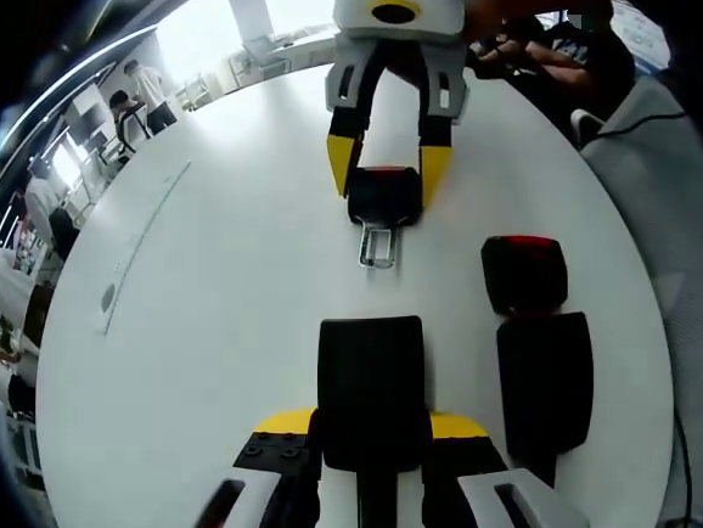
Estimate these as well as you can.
Guess how far the point at (320, 217) is from the lens. [centimeters] No need to be exact. Answer: Approximately 20 centimetres
What's the distance from my viewpoint to the point at (264, 316) (centimeters)? No need to be exact. Answer: Approximately 16 centimetres
Say the depth of the point at (183, 313). [centimeters] No need to be exact. Answer: Approximately 18 centimetres
Say which is more distant from the camera: the point at (440, 169) or the point at (398, 149). Answer: The point at (398, 149)
How far is the point at (190, 454) from where the picture was taken (centimeters)? No need to be exact. Answer: Approximately 11 centimetres
How far back from the lens is the point at (471, 112) (centimeters)? No need to be exact. Answer: Approximately 27 centimetres
Estimate the distance that separates the point at (440, 169) and the point at (471, 112). [centimeters] No need to be exact. Answer: Approximately 19 centimetres
